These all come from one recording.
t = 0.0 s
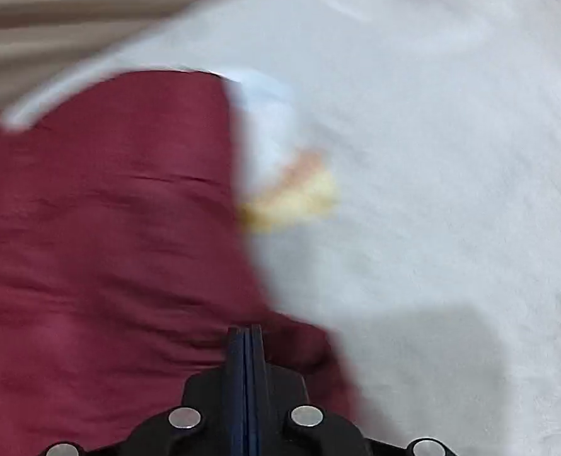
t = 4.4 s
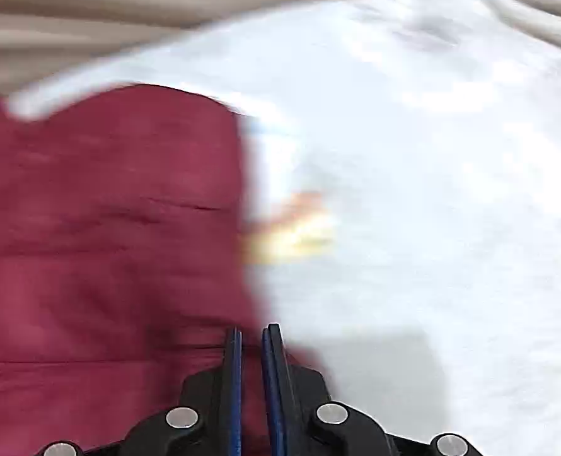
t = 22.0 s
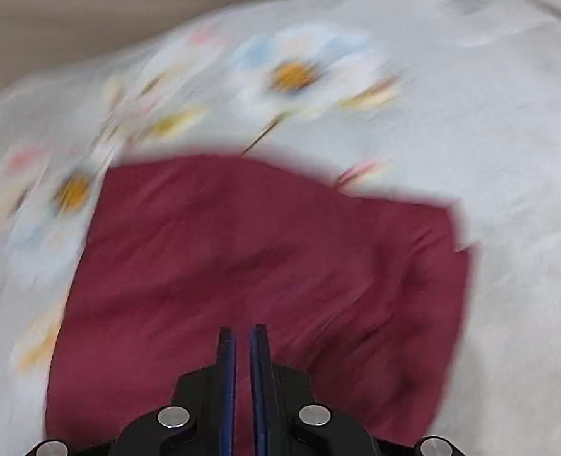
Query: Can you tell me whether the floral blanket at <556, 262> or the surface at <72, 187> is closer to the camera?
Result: The floral blanket at <556, 262> sits closer.
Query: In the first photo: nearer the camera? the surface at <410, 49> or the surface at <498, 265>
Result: The surface at <498, 265> is in front.
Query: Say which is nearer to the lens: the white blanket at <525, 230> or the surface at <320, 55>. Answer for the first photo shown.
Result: The nearer one is the white blanket at <525, 230>.
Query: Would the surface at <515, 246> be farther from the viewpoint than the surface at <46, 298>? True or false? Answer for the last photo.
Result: False
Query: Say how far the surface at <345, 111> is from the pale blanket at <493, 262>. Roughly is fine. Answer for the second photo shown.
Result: My estimate is 14 cm.
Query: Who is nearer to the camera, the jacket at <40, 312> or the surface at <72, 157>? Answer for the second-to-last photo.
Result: I'd say the jacket at <40, 312>.
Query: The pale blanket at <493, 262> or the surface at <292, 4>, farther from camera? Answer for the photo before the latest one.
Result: The surface at <292, 4> is deeper.
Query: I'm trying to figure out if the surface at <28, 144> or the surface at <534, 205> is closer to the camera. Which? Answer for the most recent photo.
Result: The surface at <534, 205> is nearer the lens.
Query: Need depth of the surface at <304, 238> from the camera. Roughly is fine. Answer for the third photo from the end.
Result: 21 cm from the camera.
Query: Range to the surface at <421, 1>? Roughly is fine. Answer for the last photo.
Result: Approximately 41 cm.
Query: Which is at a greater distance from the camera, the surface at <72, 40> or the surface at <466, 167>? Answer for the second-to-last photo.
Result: I'd go with the surface at <72, 40>.
